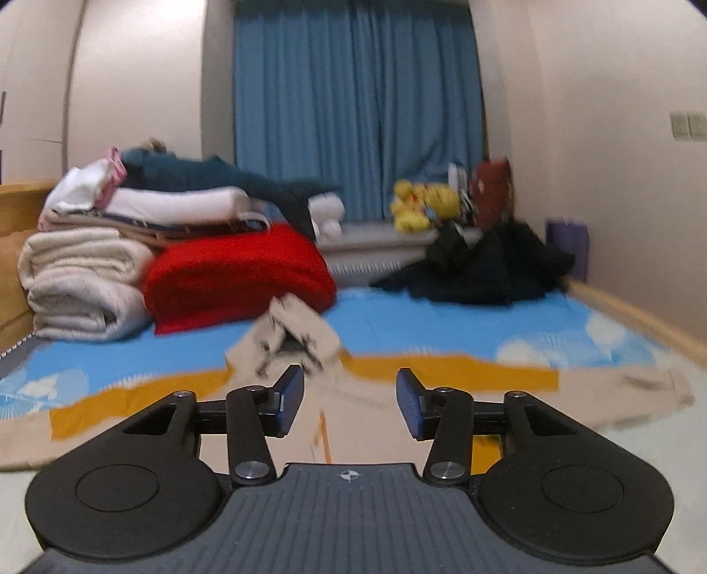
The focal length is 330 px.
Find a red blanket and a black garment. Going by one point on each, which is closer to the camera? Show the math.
Red blanket: pixel (210, 281), depth: about 86.6 cm
Black garment: pixel (509, 266), depth: about 99.4 cm
Compare the depths: 86.6 < 99.4
Closer to the camera: red blanket
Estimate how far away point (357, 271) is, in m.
1.458
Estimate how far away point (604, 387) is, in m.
0.501
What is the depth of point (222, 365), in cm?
71.5
